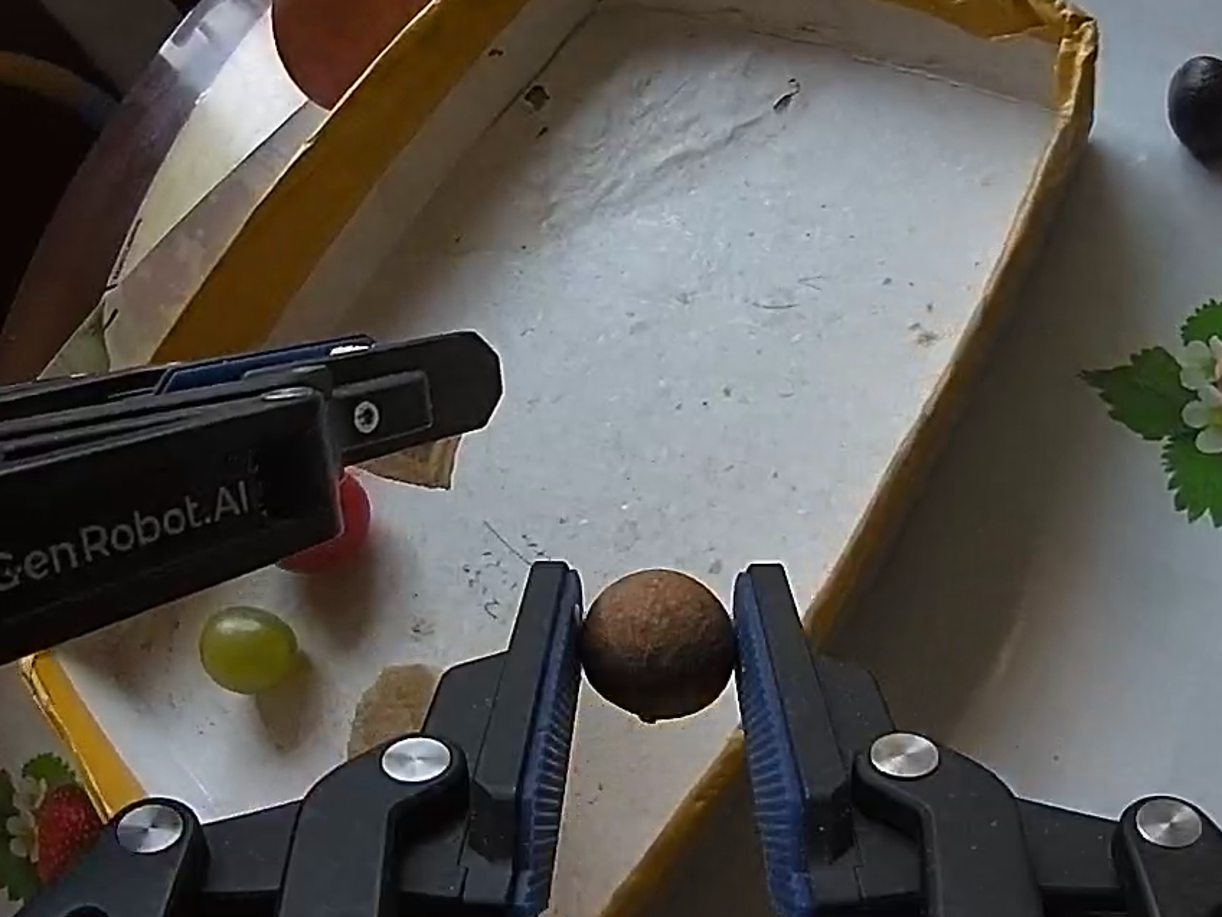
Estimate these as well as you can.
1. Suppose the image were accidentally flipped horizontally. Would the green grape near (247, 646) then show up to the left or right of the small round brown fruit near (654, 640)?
Right
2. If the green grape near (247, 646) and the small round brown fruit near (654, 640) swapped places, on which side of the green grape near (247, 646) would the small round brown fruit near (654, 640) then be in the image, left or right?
Left
